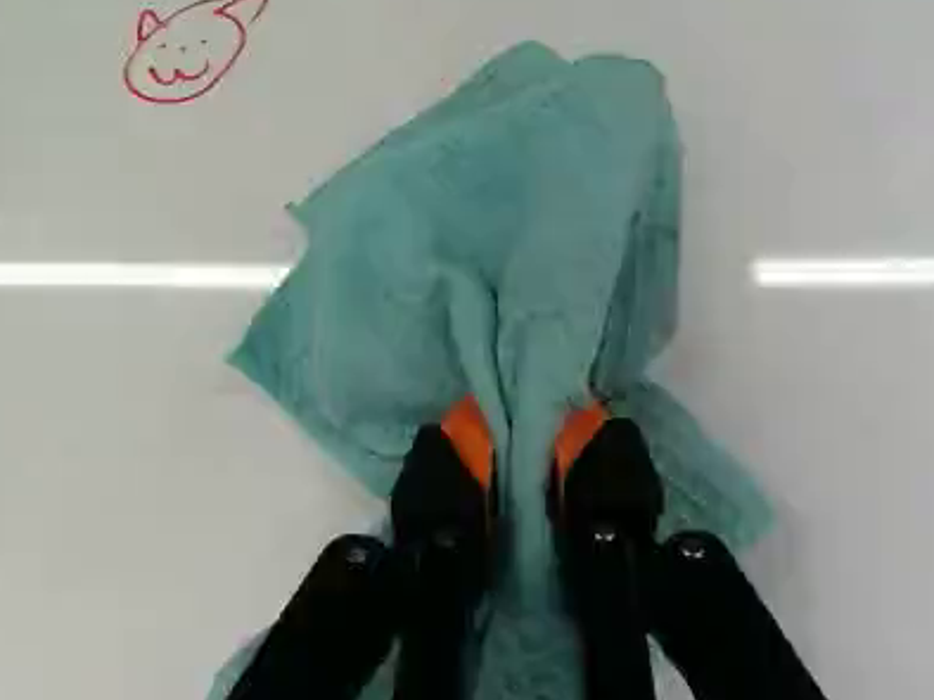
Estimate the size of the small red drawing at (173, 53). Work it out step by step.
Actual size ≈ 6.3 cm
Endpoints: (126, 60), (246, 43)
Size in the image = √((246 − 126)² + (60 − 43)²) = 121 px
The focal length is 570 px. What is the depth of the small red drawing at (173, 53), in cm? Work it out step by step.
Depth = focal length × actual size ÷ size in the image = 570 × 6.3 ÷ 121 = 29.7 cm
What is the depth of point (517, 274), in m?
0.151
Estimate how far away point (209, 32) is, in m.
0.287
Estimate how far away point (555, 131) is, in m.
0.162
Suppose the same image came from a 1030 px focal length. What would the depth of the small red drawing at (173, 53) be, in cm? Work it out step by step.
Depth = focal length × actual size ÷ size in the image = 1030 × 6.3 ÷ 121 = 53.6 cm
